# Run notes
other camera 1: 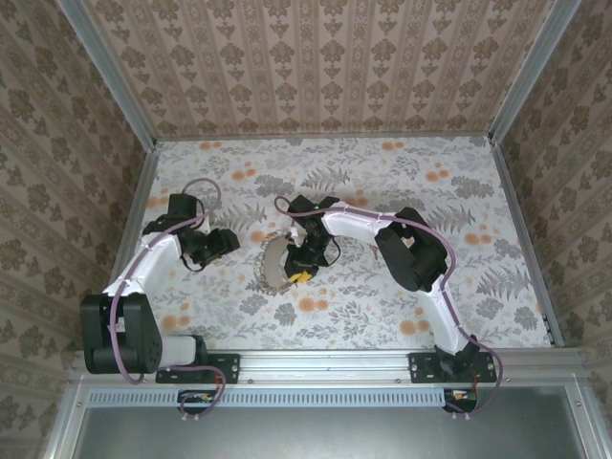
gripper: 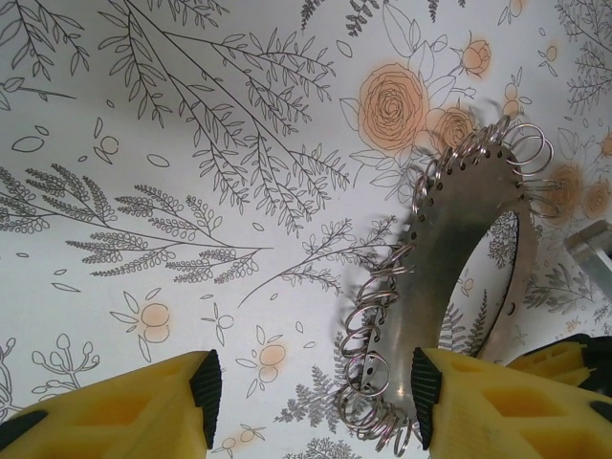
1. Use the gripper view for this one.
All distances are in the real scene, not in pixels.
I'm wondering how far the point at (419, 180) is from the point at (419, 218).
22 mm.
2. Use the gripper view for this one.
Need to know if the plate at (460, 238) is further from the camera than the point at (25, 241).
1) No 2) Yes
2) Yes
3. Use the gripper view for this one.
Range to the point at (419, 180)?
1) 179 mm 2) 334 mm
1) 179 mm
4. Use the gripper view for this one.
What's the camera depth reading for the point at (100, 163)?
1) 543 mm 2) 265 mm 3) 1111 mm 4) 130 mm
4) 130 mm
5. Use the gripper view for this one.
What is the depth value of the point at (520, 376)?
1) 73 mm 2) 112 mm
1) 73 mm
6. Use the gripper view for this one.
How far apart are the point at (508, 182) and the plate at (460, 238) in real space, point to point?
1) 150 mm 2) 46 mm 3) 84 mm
2) 46 mm
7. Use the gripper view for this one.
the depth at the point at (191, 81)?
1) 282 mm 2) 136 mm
2) 136 mm
